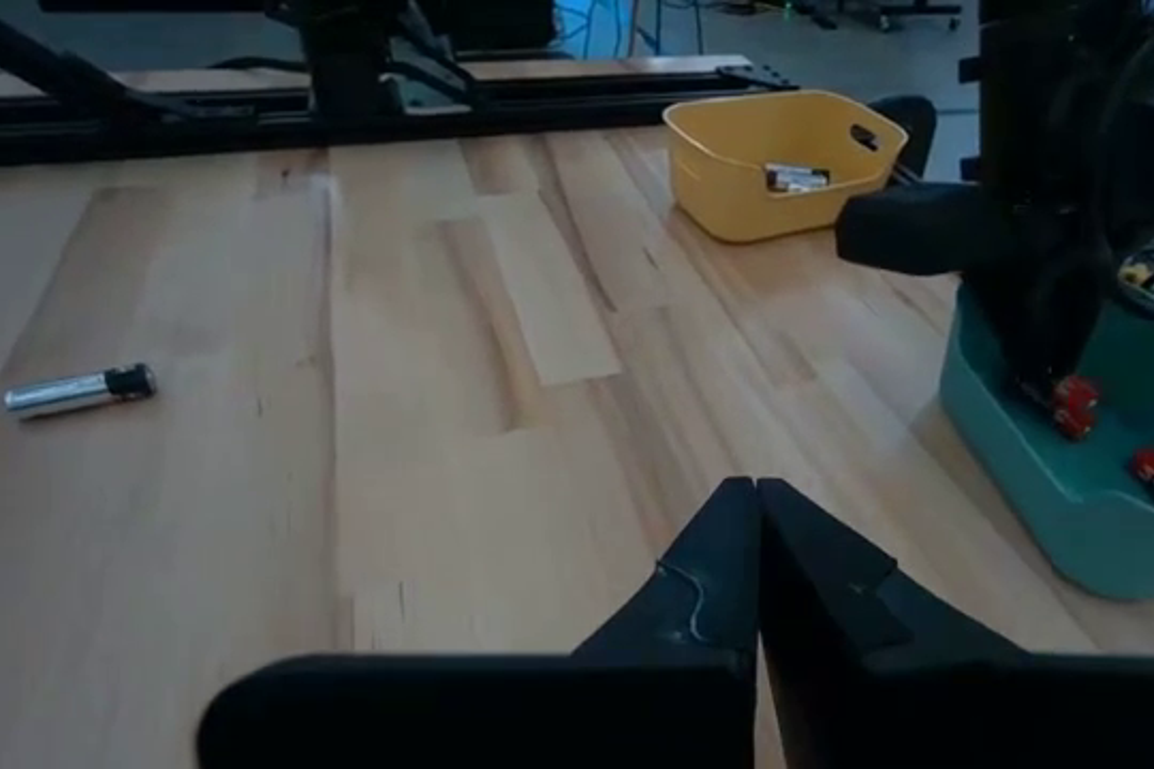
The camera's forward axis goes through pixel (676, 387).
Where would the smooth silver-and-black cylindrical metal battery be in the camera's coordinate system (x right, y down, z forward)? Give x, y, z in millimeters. -248, -1, 299
